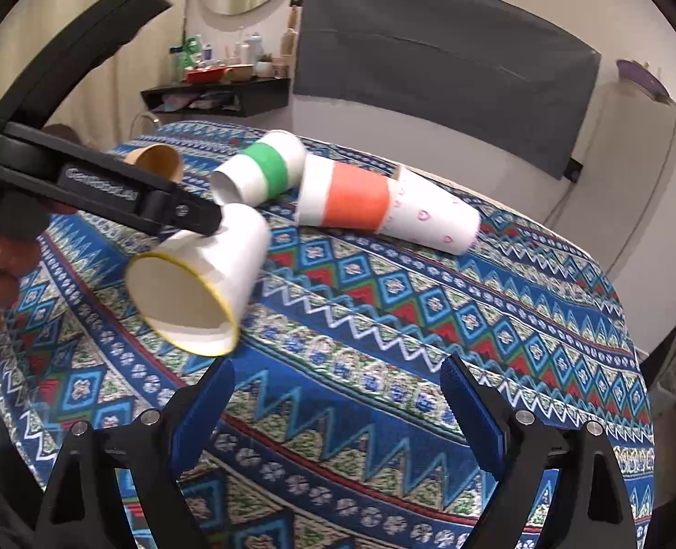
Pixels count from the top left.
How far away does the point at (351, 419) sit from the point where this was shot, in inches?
5.7 in.

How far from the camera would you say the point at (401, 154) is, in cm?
104.2 cm.

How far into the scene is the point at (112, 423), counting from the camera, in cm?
10.8 cm.

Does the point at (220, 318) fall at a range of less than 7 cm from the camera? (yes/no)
No.

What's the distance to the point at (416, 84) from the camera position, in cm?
83.2 cm.

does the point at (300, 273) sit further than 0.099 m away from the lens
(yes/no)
Yes.

